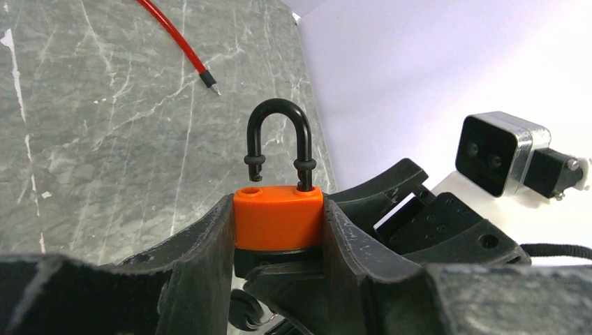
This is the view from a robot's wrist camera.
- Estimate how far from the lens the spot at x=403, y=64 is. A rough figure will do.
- 72 cm.
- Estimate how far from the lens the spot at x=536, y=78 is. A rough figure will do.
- 58 cm.
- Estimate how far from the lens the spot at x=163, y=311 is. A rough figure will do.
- 6 cm.
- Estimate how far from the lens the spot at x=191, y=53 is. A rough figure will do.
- 48 cm.
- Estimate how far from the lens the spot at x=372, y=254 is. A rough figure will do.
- 8 cm.
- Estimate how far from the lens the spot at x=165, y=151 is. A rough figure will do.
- 41 cm.
